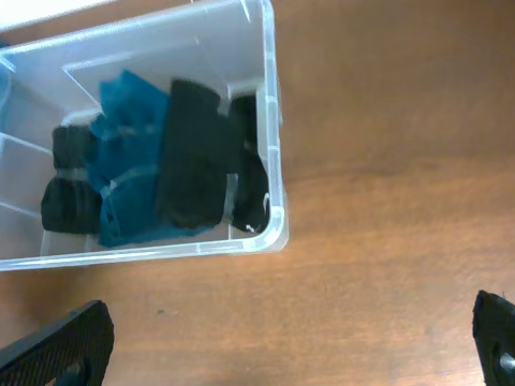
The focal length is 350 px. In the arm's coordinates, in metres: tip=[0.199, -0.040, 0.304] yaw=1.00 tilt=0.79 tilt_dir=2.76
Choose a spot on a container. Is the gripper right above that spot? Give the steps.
Container: pixel (202, 42)
Going straight down, the gripper lands at: (329, 318)
Gap right in the image ~ -0.137 m
Gap up in the image ~ 0.316 m
Image right, in the arm's axes = (cos(yaw), sin(yaw)) = (cos(1.00), sin(1.00)) = (0.540, 0.841)
Image up, in the arm's axes = (-sin(yaw), cos(yaw)) = (-0.841, 0.540)
Move = gap right * image right + gap up * image up = -0.137 * (0.540, 0.841) + 0.316 * (-0.841, 0.540) = (-0.340, 0.055) m
Goal = tip + move = (0.199, -0.040) + (-0.340, 0.055) = (-0.141, 0.015) m
Distance to move = sqrt((-0.340)**2 + 0.055**2) = 0.344 m
Lined up (within 0.02 m)? 0.344 >= 0.02, so no
